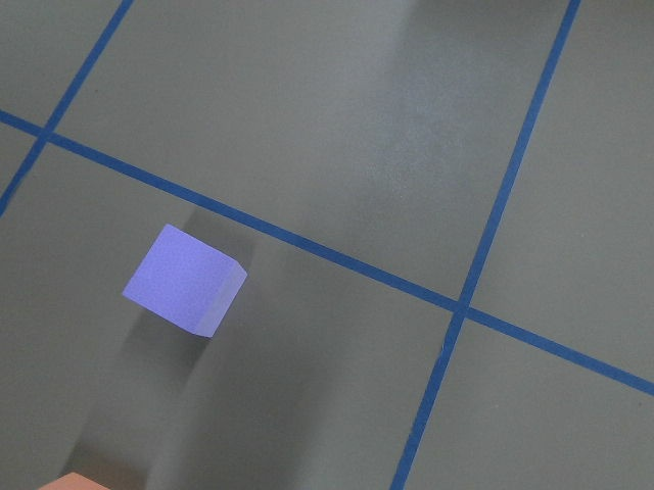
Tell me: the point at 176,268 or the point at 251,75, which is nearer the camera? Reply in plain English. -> The point at 176,268 sits closer.
